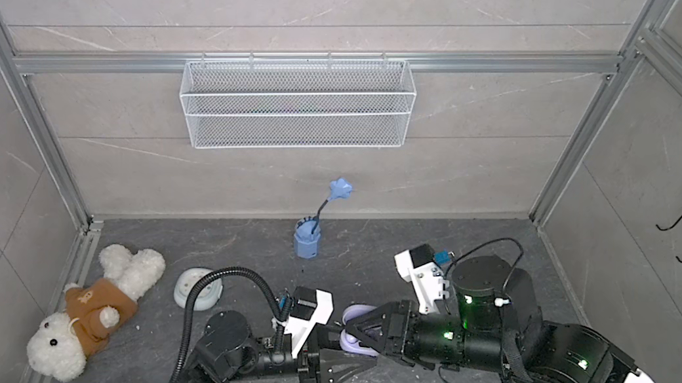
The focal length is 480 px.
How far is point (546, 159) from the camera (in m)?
1.131
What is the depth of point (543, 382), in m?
0.440
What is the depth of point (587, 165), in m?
1.101
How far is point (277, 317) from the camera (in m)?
0.586
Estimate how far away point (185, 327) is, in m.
0.573
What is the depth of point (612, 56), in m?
0.939
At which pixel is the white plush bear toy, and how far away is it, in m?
(131, 274), 0.986 m
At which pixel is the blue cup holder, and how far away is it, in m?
(308, 230), 1.088 m
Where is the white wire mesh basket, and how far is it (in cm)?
(257, 110), 89.9 cm
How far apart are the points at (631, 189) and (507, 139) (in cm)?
26.8
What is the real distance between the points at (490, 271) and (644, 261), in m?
0.674
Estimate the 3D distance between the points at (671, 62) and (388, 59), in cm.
47.4
